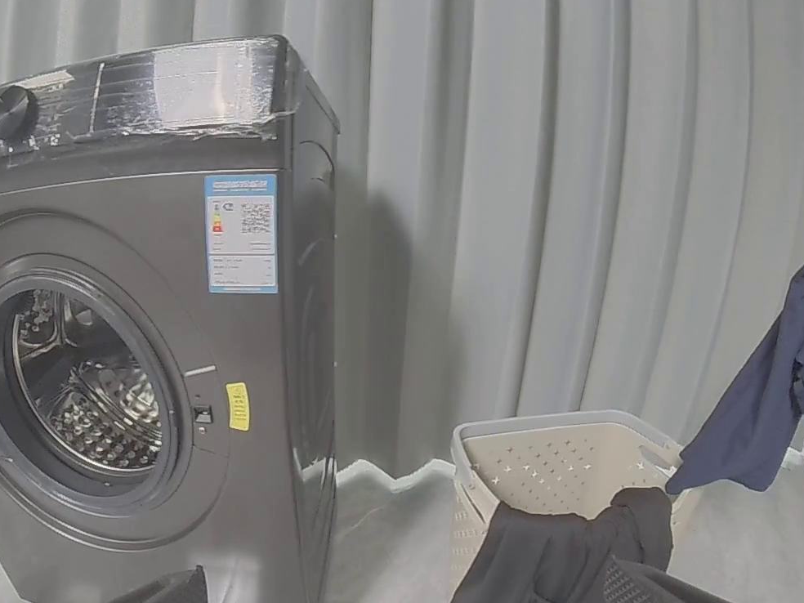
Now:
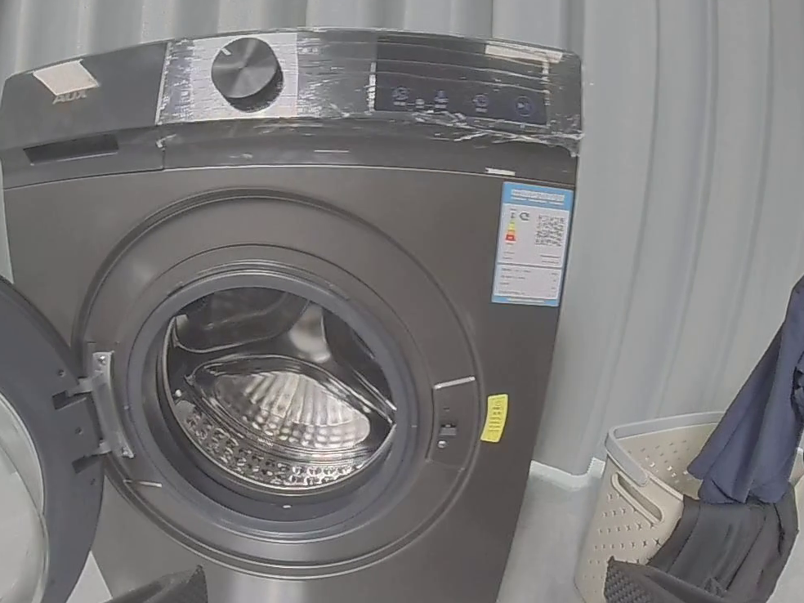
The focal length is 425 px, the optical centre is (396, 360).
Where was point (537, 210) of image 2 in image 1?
[240, 199]
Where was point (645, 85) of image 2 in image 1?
[533, 63]
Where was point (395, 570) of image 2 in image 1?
[195, 551]
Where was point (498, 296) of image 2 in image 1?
[215, 286]
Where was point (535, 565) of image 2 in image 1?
[411, 566]
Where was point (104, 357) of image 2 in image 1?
out of view
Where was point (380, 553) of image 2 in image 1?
[178, 533]
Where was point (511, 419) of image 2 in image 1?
[253, 407]
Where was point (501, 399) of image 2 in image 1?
[239, 387]
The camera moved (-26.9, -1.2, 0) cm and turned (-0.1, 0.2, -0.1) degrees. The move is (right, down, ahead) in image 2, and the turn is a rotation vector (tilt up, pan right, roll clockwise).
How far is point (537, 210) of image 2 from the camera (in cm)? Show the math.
Match in image 1: (240, 199)
Lens distortion: too large to triangulate
Estimated depth ~ 36.0 cm
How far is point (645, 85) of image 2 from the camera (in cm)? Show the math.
Match in image 1: (533, 63)
Lens distortion: too large to triangulate
Estimated depth ~ 76.0 cm
